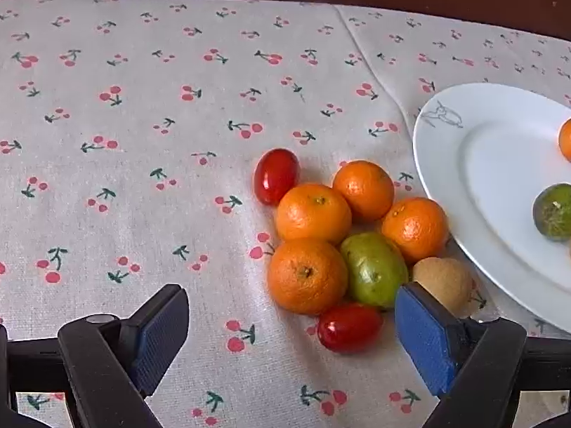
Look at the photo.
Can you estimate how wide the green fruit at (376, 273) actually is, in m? Approximately 0.024 meters.
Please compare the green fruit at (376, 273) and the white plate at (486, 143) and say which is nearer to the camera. The green fruit.
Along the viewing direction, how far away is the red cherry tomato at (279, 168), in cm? Approximately 24.1 centimeters.
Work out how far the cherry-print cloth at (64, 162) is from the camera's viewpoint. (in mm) Approximately 232 millimeters.
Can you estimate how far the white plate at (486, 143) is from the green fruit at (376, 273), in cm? Approximately 14.6 centimeters.
